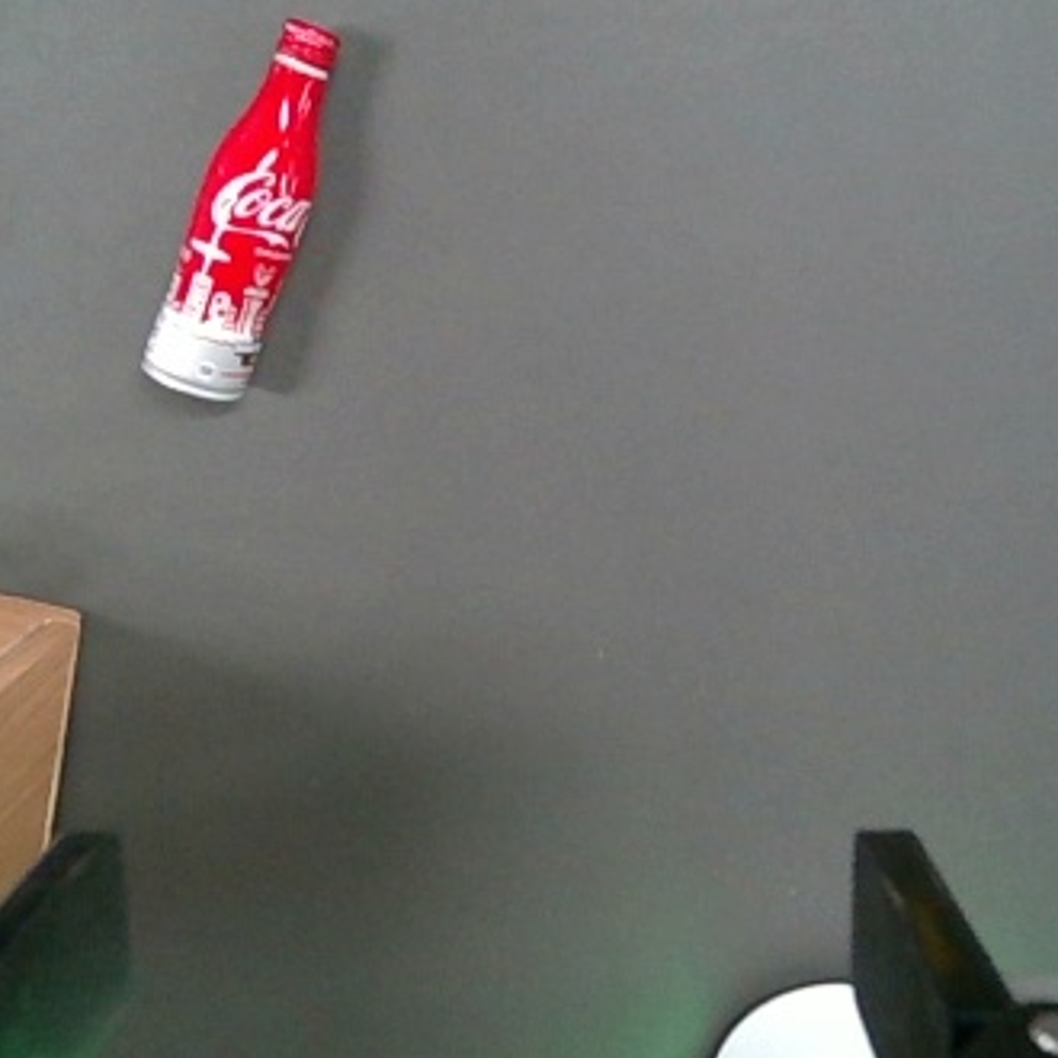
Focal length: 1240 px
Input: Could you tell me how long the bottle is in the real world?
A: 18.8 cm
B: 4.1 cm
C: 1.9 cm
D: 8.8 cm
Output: A: 18.8 cm
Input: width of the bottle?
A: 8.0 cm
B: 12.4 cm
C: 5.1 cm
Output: C: 5.1 cm
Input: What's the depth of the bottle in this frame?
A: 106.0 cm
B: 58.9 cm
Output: B: 58.9 cm
